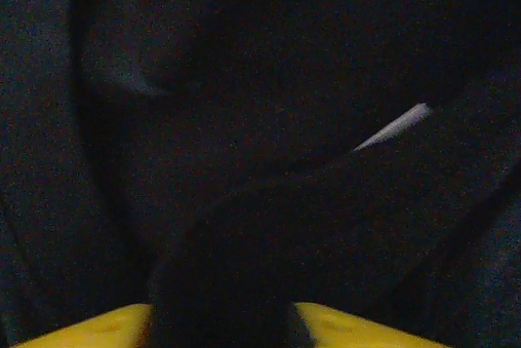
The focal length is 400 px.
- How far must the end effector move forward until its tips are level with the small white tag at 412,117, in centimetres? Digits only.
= 3.1
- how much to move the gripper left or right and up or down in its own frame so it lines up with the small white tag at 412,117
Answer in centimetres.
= 4.9 right, 4.0 up
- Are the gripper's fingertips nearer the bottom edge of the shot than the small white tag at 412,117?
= yes
